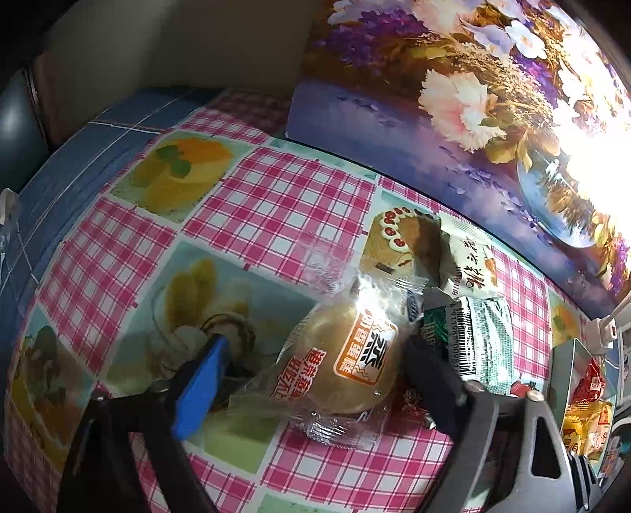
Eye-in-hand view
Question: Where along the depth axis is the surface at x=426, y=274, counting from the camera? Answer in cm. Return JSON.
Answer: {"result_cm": 17.4}

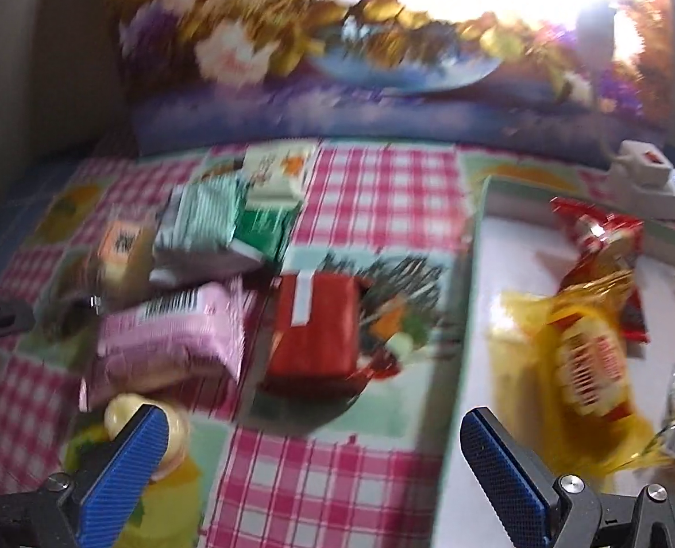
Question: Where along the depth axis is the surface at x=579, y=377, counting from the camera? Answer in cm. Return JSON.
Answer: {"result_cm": 11.9}

